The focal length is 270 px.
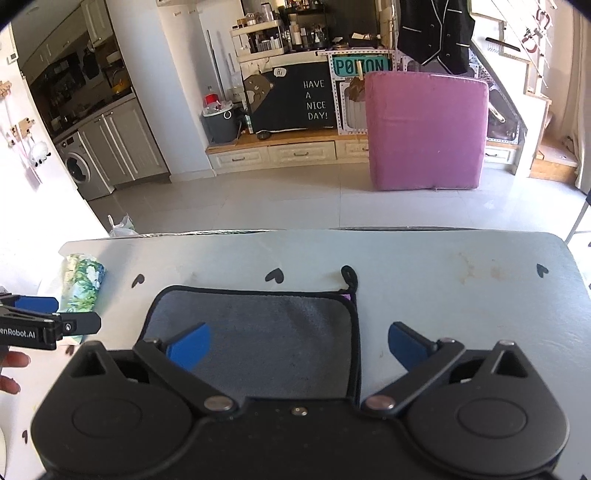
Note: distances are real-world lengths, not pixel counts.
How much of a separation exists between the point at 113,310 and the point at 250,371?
0.297 m

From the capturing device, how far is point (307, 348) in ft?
1.009

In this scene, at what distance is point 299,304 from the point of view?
0.351 metres

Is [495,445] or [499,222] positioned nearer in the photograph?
[495,445]

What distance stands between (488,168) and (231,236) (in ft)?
7.015

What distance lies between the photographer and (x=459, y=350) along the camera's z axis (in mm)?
75

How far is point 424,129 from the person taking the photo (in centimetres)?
136.6

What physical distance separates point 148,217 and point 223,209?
2.320 ft

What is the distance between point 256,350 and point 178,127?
6.850 feet

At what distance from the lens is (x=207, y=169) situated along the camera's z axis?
2.116 m

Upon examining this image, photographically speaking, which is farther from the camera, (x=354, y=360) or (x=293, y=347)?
(x=293, y=347)

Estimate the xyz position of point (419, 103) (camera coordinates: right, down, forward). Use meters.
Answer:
(0.665, -0.861, 1.273)

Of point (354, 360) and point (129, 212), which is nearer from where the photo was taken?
point (354, 360)

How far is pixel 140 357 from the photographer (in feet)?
0.237

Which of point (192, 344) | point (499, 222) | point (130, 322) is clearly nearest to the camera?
point (192, 344)

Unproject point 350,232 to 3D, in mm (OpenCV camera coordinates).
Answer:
(78, -39, 431)

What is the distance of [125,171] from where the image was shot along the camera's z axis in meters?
2.228

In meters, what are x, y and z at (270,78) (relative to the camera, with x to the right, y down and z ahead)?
(-0.212, -1.205, 1.575)

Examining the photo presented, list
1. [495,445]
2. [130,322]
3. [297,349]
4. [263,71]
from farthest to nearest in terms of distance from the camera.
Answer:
[263,71] > [130,322] > [297,349] > [495,445]

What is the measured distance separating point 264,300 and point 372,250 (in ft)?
0.568

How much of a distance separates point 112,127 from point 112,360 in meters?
2.672

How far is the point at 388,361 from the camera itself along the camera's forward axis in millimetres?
288

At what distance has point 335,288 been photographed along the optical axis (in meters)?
0.368
